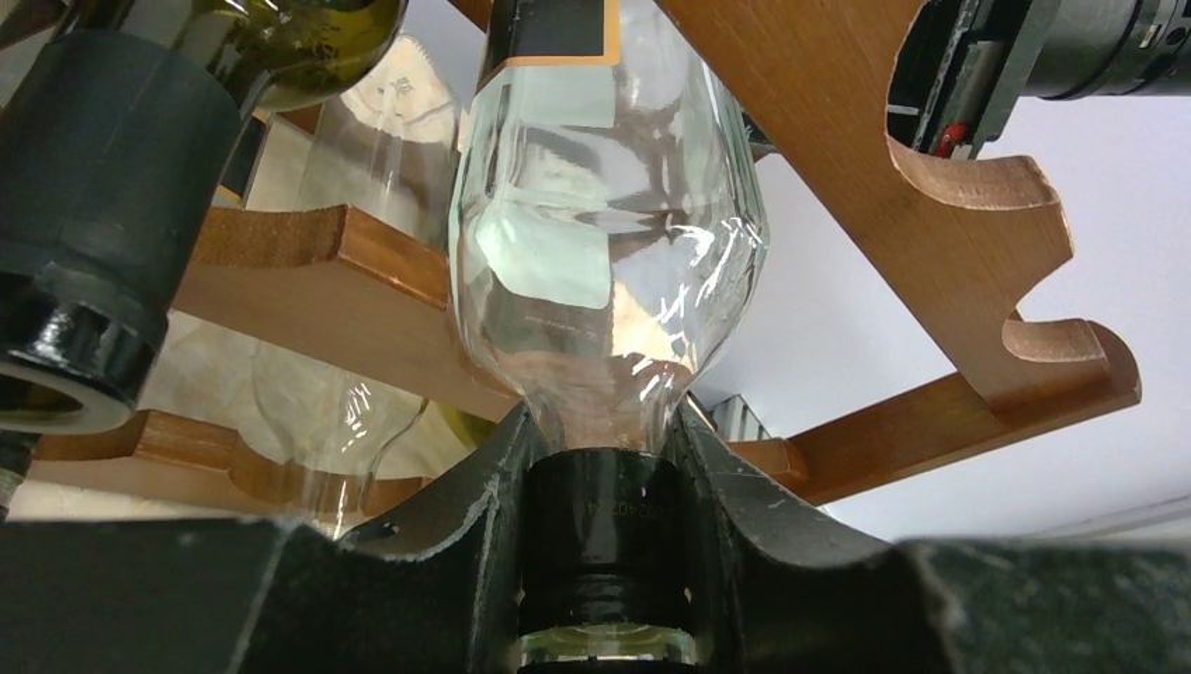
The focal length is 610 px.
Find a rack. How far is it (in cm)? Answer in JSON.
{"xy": [316, 281], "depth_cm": 11.8}
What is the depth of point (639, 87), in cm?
11.5
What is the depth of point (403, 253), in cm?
12.7
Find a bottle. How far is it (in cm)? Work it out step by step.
Position in the image: (610, 235)
Opposite edges: (459, 332), (731, 332)
Apparent size = 731 - 459 = 272 px
True size ≈ 5.5 cm
Distance = focal length * true size / apparent size = 610 * 5.5 / 272 = 12.3 cm
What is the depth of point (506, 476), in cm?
9.7
